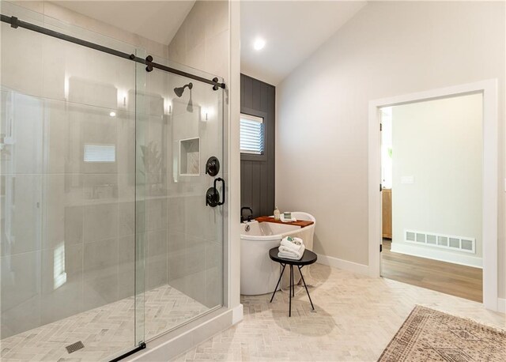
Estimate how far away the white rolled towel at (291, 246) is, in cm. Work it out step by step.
Edge pixels: (280, 244), (304, 248)
Actual size: about 22.0 cm
Apparent size = sqrt((304 - 280)^2 + (248 - 244)^2) = 24 px
Focal length: about 270 px
Depth = focal length * actual size / apparent size = 270 * 22.0 / 24 = 247.5 cm
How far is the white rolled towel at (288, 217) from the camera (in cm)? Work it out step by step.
Edge pixels: (279, 218), (295, 217)
Actual size: about 21.7 cm
Apparent size = sqrt((295 - 279)^2 + (218 - 217)^2) = 16 px
Depth = focal length * actual size / apparent size = 270 * 21.7 / 16 = 366.2 cm
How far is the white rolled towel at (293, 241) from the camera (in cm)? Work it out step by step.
Edge pixels: (280, 241), (303, 242)
Actual size: about 21.0 cm
Apparent size = sqrt((303 - 280)^2 + (242 - 241)^2) = 23 px
Depth = focal length * actual size / apparent size = 270 * 21.0 / 23 = 246.5 cm
